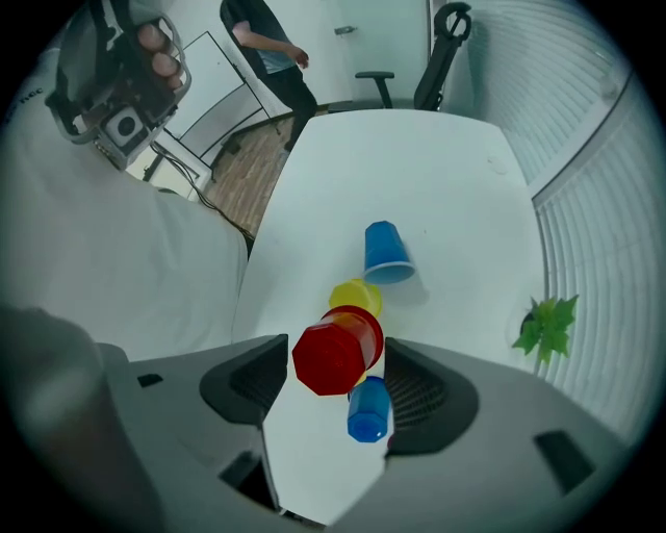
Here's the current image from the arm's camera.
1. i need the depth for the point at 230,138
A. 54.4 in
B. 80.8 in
B. 80.8 in
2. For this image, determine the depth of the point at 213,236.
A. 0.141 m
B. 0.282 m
B. 0.282 m
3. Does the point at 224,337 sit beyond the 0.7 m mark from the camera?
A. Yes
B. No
B. No
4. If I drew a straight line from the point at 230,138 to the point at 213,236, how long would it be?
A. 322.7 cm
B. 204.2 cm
A. 322.7 cm
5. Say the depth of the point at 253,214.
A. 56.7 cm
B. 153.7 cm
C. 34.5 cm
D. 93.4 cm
B. 153.7 cm
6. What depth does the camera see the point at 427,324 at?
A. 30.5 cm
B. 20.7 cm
B. 20.7 cm
